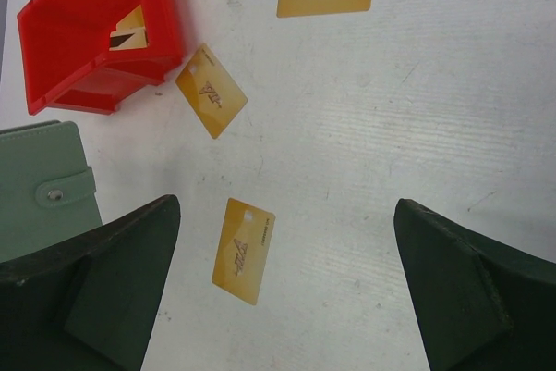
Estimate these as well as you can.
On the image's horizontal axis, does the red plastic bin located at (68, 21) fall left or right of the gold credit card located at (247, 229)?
left
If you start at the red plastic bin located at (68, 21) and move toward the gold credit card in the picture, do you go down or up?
down
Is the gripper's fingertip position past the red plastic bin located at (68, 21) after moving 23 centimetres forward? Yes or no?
no
